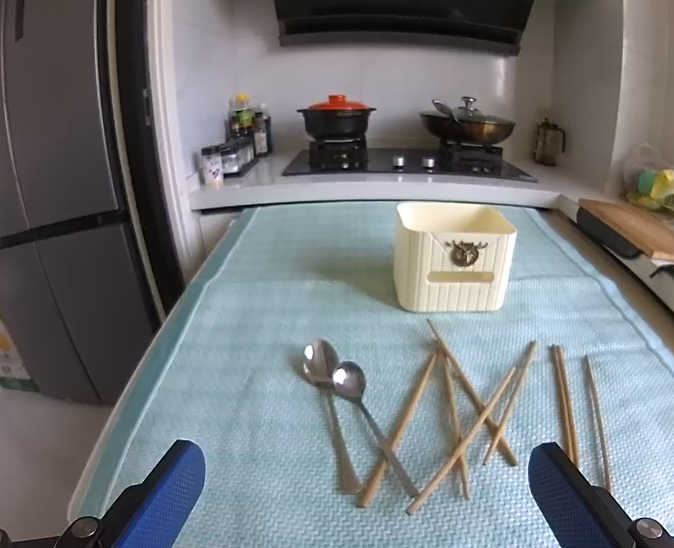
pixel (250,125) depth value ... 53.2 inches
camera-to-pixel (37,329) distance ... 47.0 inches
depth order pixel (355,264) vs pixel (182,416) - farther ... pixel (355,264)
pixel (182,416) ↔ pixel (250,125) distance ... 47.4 inches
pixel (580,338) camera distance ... 19.0 inches
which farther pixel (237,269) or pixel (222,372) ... pixel (237,269)
